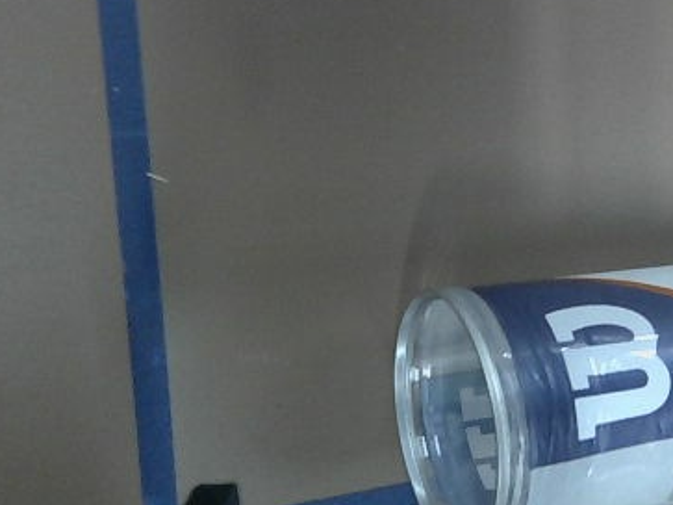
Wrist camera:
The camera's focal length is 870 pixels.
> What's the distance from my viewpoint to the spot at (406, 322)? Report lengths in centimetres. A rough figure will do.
From the viewpoint of this photo, the spot at (406, 322) is 27 centimetres away.
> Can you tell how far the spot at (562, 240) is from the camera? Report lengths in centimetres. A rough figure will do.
From the lens, the spot at (562, 240) is about 29 centimetres away.
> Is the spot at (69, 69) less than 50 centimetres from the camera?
Yes.
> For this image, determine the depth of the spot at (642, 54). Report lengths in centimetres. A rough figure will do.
The spot at (642, 54) is at a depth of 28 centimetres.
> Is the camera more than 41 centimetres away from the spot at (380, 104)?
No.
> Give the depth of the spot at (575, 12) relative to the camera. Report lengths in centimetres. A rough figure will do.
The spot at (575, 12) is at a depth of 28 centimetres.
